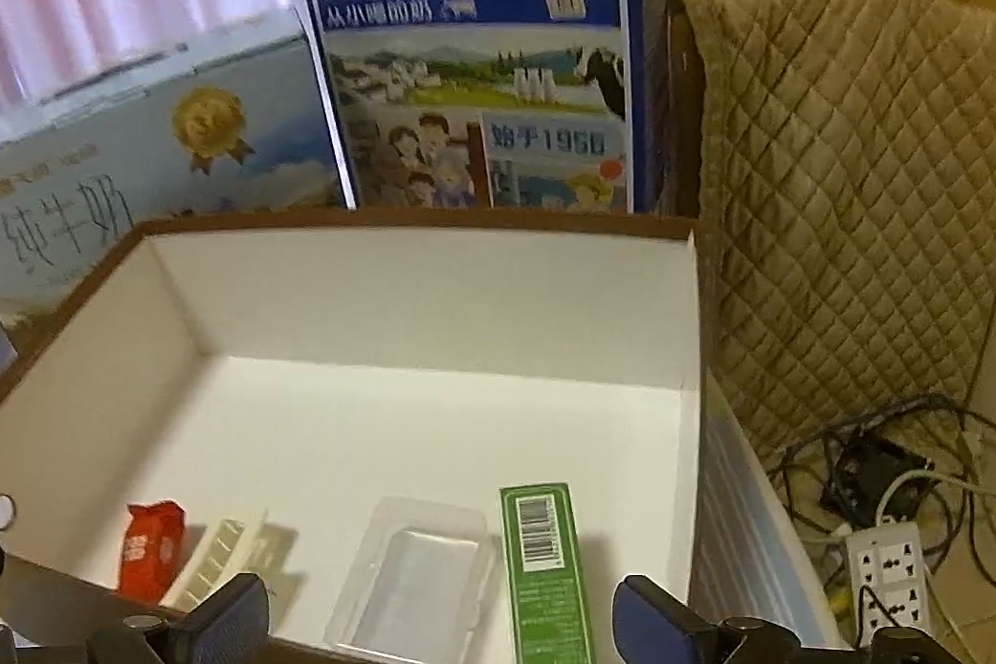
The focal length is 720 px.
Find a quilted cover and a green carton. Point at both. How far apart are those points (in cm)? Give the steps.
Quilted cover: at (865, 186), depth: about 54.6 cm
Green carton: at (549, 587), depth: about 27.5 cm
Offset in the image plane: about 44.0 cm
Depth offset = 54.6 - 27.5 = 27.1 cm
Total distance = sqrt(offset in the image plane^2 + depth offset^2) = sqrt(44.0^2 + 27.1^2) = 51.7 cm
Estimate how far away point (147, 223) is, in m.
0.43
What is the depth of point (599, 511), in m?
0.37
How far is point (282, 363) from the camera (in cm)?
48.7
